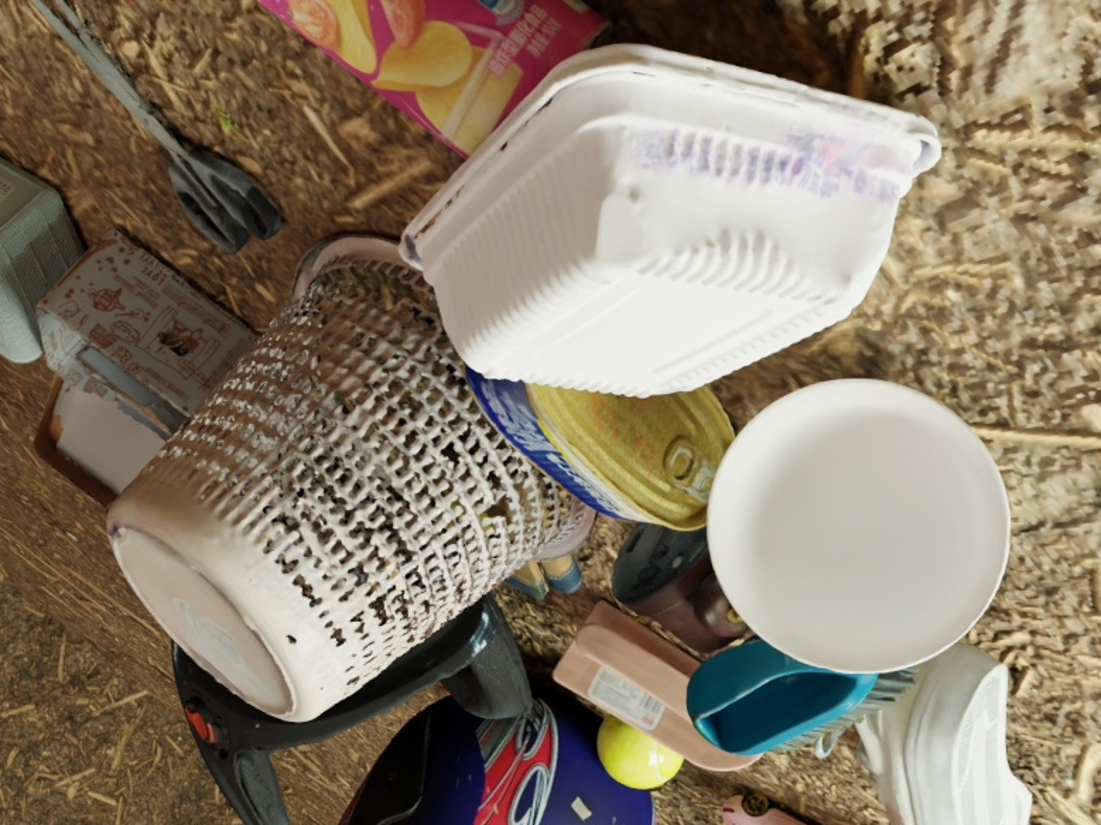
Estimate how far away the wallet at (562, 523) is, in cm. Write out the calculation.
Opposite edges: (469, 426), (568, 593)
Real size across the line of sight ≈ 12.5 cm
Size in pixels = sqrt((568 - 469)^2 + (593 - 426)^2) = 194 px
Focal length ≈ 1300 px
Distance = focal length * real size / size in pixels = 1300 * 12.5 / 194 = 83.8 cm
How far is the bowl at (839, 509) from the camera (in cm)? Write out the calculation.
Opposite edges: (706, 526), (1010, 526)
Real size across the line of sight ≈ 12.8 cm
Size in pixels = 1010 - 706 = 304 px
Distance = focal length * real size / size in pixels = 1300 * 12.8 / 304 = 54.7 cm
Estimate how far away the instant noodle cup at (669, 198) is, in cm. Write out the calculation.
Opposite edges: (406, 228), (895, 225)
Real size across the line of sight ≈ 17.1 cm
Size in pixels = sqrt((895 - 406)^2 + (228 - 225)^2) = 489 px
Distance = focal length * real size / size in pixels = 1300 * 17.1 / 489 = 45.5 cm
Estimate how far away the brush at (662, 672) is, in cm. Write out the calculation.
Opposite edges: (573, 638), (758, 757)
Real size across the line of sight ≈ 14.6 cm
Size in pixels = sqrt((758 - 573)^2 + (757 - 638)^2) = 220 px
Distance = focal length * real size / size in pixels = 1300 * 14.6 / 220 = 86.3 cm
